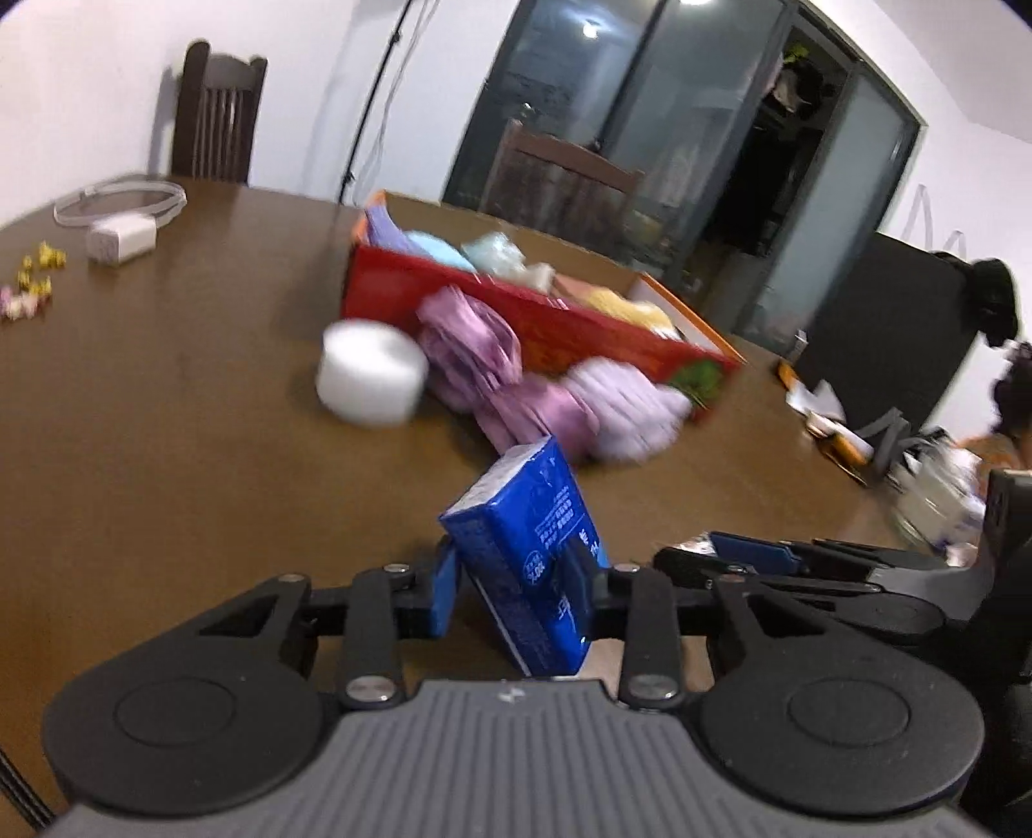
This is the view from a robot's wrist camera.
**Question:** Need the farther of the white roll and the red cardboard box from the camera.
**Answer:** the red cardboard box

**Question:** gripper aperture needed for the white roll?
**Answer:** ~5.8 centimeters

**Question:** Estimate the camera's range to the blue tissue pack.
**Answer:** ~13.0 centimeters

